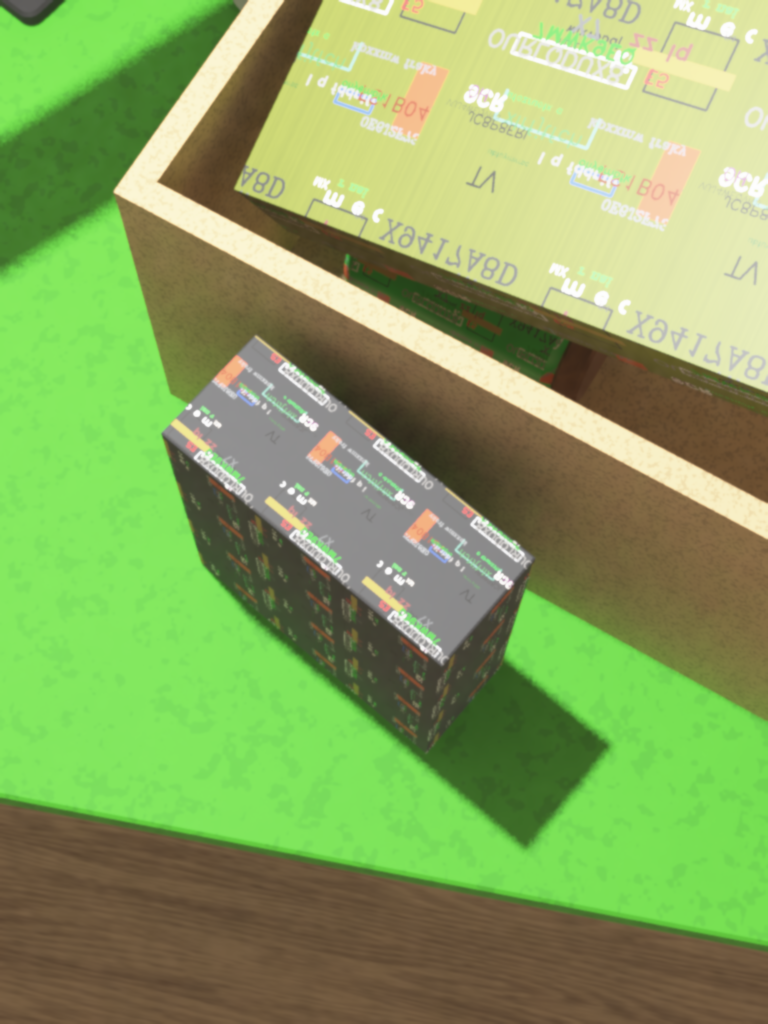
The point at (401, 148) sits 28 inches from the camera.
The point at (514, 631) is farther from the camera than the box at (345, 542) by 7 inches.
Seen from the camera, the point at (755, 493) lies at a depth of 36 inches.
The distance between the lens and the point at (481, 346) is 35 inches.
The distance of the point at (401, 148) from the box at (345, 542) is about 7 inches.
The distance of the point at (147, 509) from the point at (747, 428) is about 13 inches.
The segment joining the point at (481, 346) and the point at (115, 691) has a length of 10 inches.
